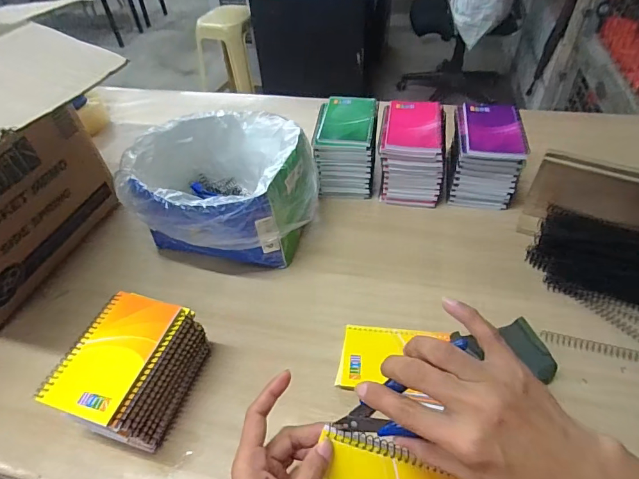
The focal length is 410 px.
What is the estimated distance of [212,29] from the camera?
2.410 m

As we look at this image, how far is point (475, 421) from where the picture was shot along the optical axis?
9.51 inches

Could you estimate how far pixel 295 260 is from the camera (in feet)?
2.013

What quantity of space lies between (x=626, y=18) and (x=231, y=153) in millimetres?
1549

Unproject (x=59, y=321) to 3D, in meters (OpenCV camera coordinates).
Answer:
(-0.364, 0.115, 0.561)

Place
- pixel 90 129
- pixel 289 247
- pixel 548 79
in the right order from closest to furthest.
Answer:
pixel 289 247 < pixel 90 129 < pixel 548 79

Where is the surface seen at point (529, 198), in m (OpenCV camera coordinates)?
(0.327, -0.064, 0.639)

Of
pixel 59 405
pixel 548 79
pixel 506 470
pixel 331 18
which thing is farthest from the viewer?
pixel 331 18

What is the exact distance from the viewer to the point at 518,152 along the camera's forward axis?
1.941 feet

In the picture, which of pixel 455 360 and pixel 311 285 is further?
pixel 311 285

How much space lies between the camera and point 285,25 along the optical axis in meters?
2.439

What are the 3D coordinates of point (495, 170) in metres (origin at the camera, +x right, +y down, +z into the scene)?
(0.268, -0.105, 0.625)

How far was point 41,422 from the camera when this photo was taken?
46.9 centimetres

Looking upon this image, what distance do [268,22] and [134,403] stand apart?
2.506m

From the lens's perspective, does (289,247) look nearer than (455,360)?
No

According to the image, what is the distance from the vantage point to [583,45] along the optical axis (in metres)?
1.769

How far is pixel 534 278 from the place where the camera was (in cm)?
56.9

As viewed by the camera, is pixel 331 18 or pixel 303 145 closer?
pixel 303 145

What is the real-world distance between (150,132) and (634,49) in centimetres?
153.6

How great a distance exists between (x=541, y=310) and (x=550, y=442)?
0.316 meters

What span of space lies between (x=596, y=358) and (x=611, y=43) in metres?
1.551

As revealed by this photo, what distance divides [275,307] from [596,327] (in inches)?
16.00

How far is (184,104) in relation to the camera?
3.327ft
